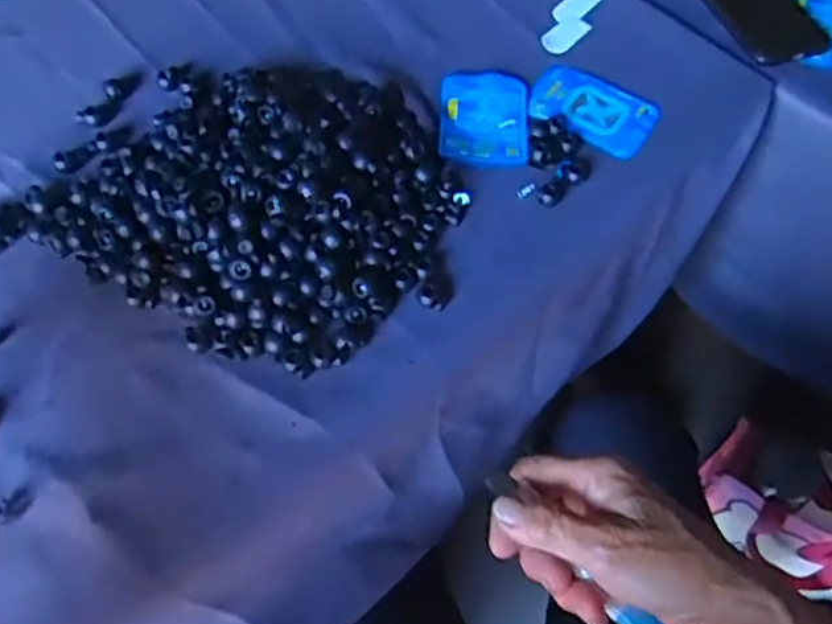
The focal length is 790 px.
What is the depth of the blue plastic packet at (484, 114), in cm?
59.2
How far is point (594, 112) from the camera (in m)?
0.609
